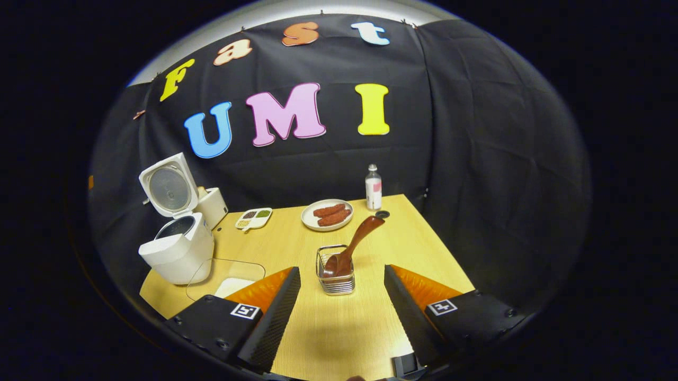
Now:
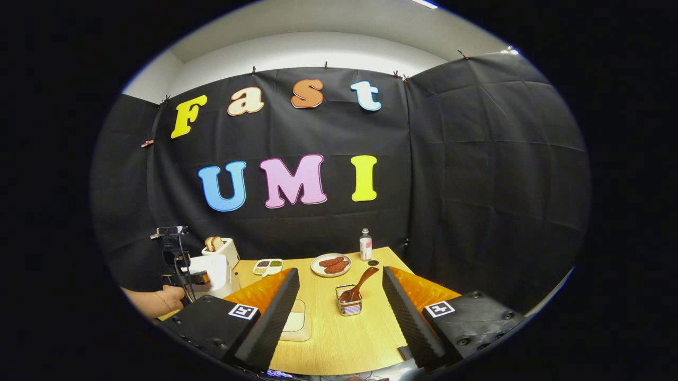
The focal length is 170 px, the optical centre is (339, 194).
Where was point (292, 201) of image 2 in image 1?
[284, 135]
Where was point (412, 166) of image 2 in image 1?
[433, 102]
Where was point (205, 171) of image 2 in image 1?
[191, 120]
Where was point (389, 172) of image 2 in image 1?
[405, 106]
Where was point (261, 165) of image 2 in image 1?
[248, 101]
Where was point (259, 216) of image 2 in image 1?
[247, 158]
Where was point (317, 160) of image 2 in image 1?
[312, 88]
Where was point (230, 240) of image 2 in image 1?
[215, 189]
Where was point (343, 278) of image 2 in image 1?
[340, 233]
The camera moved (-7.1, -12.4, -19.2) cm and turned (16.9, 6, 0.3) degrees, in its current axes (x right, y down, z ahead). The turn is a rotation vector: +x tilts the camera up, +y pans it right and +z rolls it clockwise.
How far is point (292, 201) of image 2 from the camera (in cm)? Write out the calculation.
Match in image 1: (284, 135)
Lens distortion: too large to triangulate
Estimated depth: about 93.6 cm
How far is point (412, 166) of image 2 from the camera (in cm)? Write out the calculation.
Match in image 1: (433, 102)
Lens distortion: too large to triangulate
Estimated depth: about 106.6 cm
